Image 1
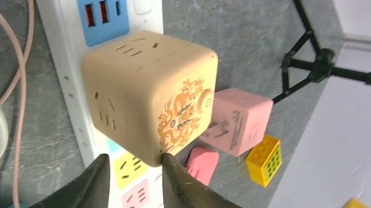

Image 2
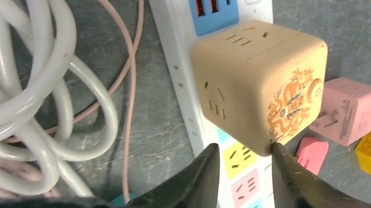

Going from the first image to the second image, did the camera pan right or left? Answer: left
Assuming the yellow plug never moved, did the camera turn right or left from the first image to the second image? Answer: left
